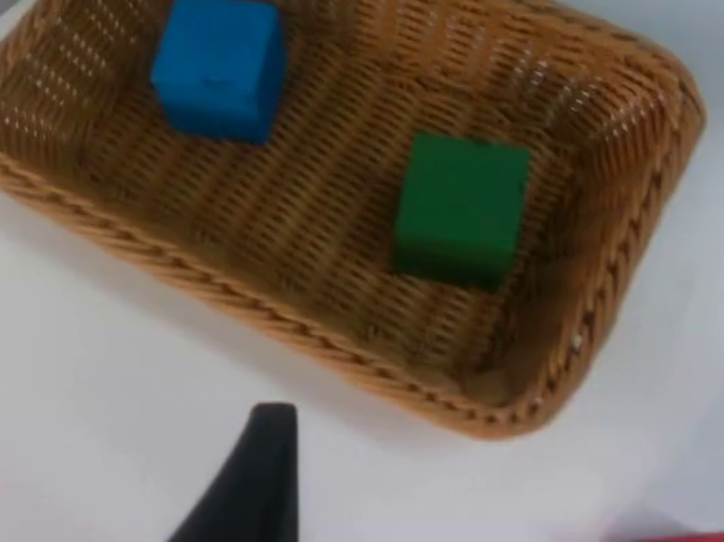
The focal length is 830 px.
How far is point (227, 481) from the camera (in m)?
0.091
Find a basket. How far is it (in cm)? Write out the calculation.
Location: (36, 149)
Endpoints: (37, 1), (633, 273)
Span in pixels = √((633 - 37)² + (273 - 1)²) = 655 px
Real span ≈ 29.4 cm
Depth = focal length × real span / span in pixels = 830 × 29.4 / 655 = 37.3 cm
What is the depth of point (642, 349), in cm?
38.6
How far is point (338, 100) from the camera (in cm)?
43.4
